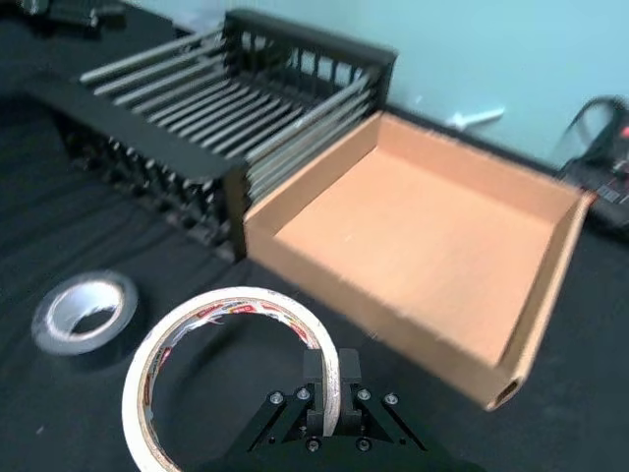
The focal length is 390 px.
estimated depth of the white tape at pixel <232, 370> ... 23.6 cm
the glue gun at pixel <604, 147> z-depth ... 33.2 cm
the point at <79, 133> distance from lens ... 34.9 cm
the point at <96, 208> distance from lens ... 33.0 cm
closer one (the point at <526, 30>, the point at <571, 454>) ... the point at <571, 454>
